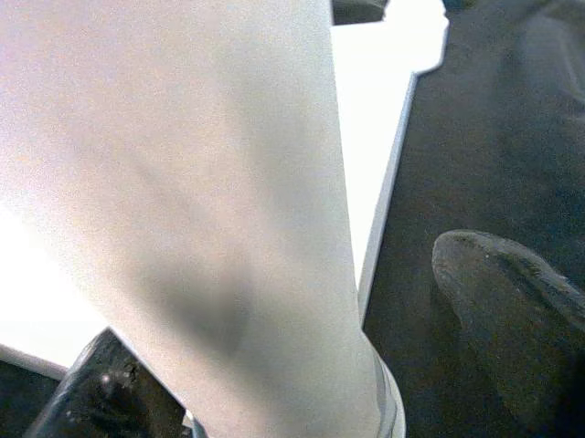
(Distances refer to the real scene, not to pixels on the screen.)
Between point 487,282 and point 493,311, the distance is 0.6 cm.
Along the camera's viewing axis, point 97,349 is 6.9 cm out.
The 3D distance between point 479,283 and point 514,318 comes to 1.1 cm.
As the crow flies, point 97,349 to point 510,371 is 8.0 cm.
